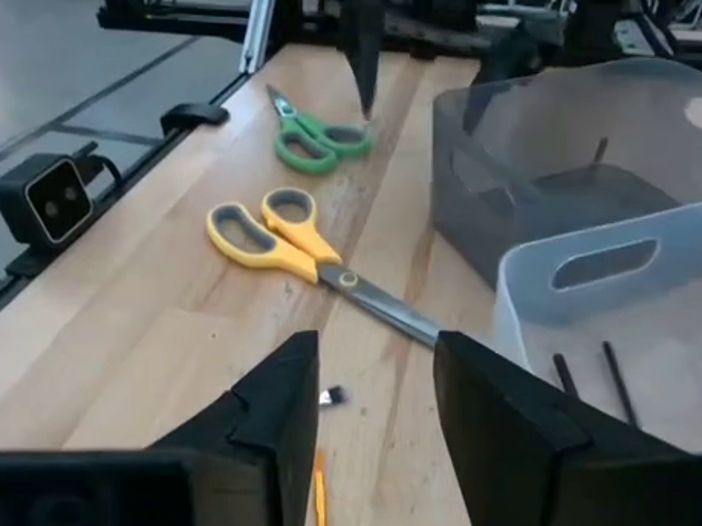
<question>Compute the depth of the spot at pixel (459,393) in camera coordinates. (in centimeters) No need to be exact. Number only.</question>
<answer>9</answer>
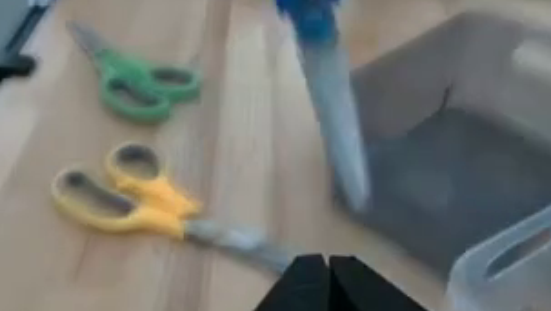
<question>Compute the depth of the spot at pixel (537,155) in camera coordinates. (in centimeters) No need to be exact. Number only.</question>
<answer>45</answer>
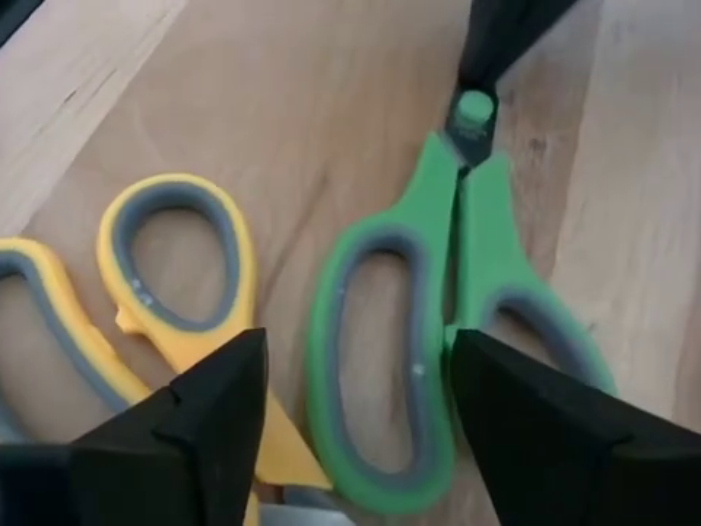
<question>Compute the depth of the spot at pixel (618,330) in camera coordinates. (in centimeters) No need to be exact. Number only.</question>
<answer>12</answer>
